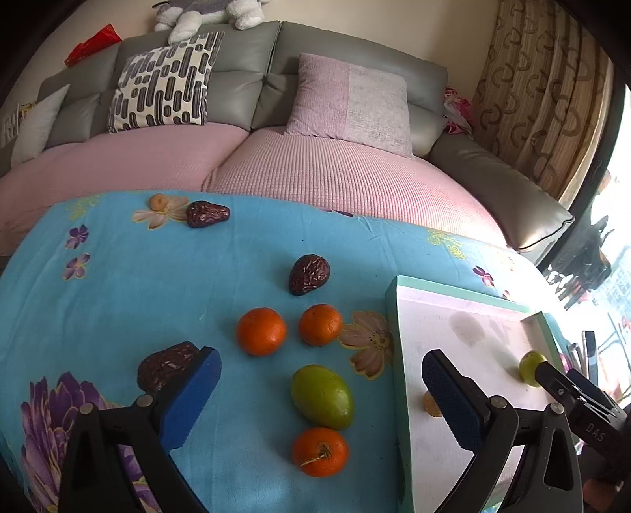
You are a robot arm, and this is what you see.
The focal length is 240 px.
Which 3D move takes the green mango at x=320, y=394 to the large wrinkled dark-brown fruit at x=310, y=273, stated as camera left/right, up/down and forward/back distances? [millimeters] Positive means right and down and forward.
[-10, -79, 81]
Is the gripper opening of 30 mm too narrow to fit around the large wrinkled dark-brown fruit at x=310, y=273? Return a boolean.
true
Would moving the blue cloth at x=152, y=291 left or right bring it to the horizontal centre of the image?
right
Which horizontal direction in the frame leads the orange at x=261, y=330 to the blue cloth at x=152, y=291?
left
